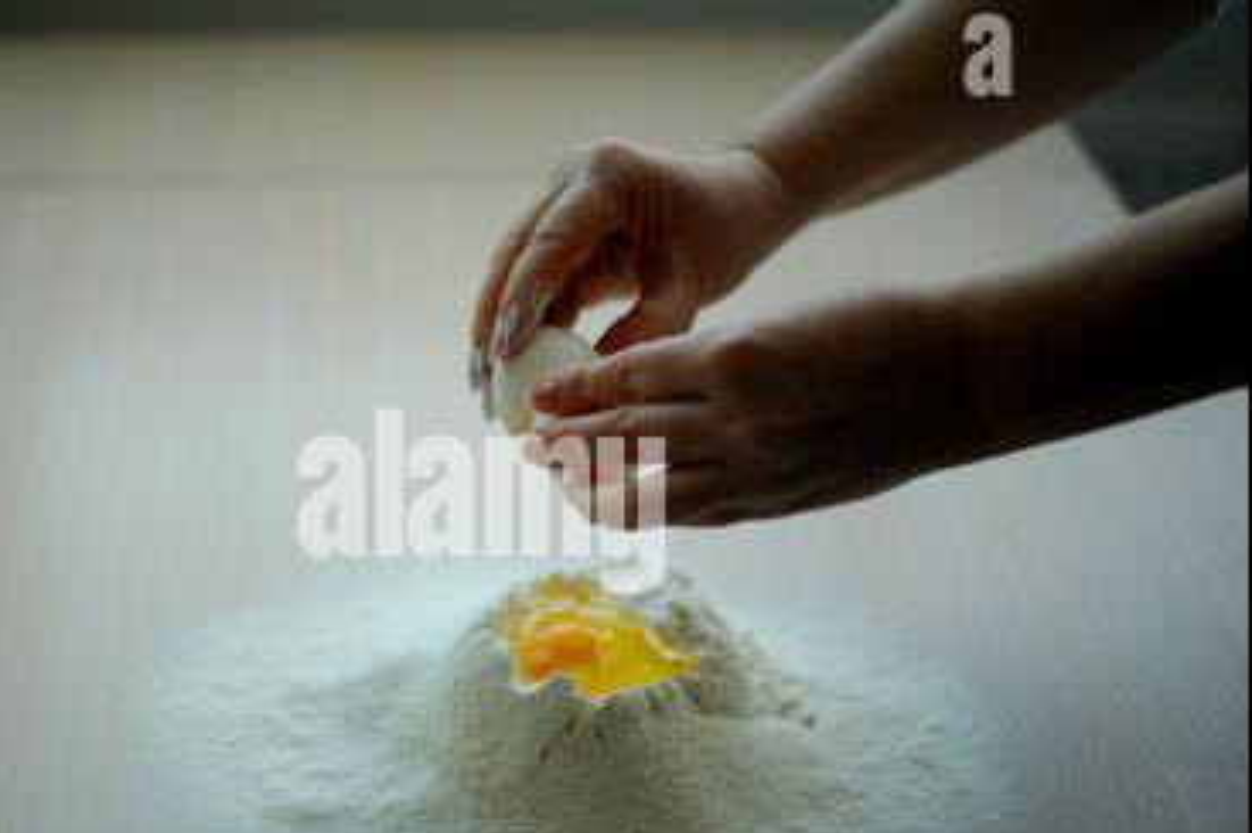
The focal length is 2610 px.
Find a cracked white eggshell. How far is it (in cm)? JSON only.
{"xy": [533, 373], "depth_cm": 89.7}
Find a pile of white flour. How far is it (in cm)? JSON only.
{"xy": [561, 780], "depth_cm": 89.0}
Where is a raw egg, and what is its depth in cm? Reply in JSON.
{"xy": [588, 640], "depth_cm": 91.9}
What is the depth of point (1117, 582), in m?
1.037
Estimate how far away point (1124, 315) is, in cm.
82.1
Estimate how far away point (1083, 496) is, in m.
1.090
